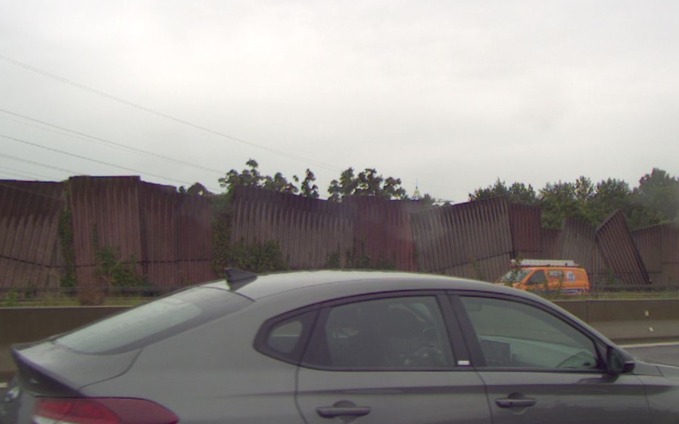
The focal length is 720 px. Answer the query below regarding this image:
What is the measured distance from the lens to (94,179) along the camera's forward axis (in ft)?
98.9

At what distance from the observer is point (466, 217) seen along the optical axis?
40013 millimetres

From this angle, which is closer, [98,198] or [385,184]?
[98,198]

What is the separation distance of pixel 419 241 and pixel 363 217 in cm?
344

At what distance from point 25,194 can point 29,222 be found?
1077mm

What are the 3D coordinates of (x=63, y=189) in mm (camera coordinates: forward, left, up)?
(29646, 11299, 878)

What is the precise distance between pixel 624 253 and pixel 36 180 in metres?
35.2

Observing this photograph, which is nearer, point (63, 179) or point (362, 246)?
point (63, 179)

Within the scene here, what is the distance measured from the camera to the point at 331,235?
35.6 meters

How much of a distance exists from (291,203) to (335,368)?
31789 millimetres

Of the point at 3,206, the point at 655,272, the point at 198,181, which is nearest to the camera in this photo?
the point at 3,206

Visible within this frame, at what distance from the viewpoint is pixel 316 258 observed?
1380 inches

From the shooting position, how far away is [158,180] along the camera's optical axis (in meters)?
31.7

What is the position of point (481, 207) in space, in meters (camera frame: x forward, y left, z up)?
(40.44, -7.93, 0.21)

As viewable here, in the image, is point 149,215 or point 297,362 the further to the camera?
point 149,215

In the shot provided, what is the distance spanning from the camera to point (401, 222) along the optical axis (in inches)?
1493

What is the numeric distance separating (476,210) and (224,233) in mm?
14901

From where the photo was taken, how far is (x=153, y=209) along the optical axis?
31484mm

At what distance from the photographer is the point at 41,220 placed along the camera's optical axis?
95.2 feet

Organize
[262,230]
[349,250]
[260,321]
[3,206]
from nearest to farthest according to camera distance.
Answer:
[260,321] → [3,206] → [262,230] → [349,250]

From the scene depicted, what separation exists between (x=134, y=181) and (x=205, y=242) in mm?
4076

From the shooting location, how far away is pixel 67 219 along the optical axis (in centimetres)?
2958

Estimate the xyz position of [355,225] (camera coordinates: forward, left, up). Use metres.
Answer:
(36.62, -0.79, -0.65)
